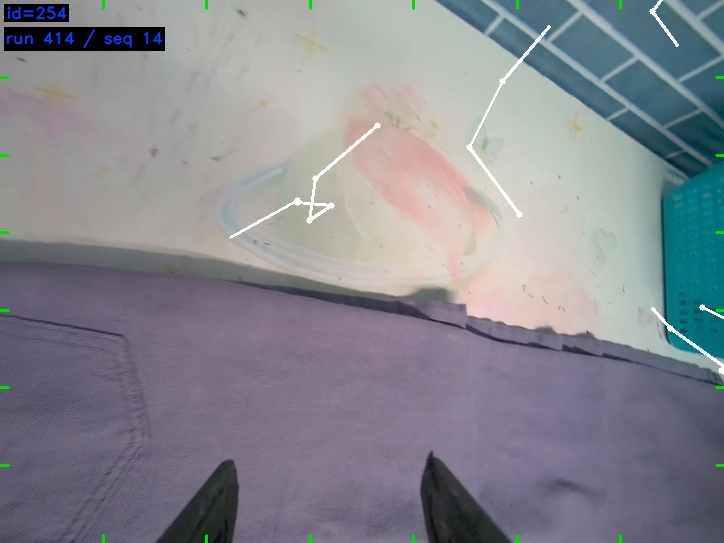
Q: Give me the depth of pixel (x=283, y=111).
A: 25.0 cm
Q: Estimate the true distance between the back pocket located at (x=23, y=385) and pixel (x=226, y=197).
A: 16.3 cm
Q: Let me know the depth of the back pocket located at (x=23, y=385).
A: 15.7 cm
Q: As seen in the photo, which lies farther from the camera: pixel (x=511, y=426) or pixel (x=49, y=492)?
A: pixel (x=511, y=426)
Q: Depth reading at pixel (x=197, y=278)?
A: 20.5 cm
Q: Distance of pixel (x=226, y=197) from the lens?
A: 22.2 cm
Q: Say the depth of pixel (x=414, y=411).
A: 26.0 cm
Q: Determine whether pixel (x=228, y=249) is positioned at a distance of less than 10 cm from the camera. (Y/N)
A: N
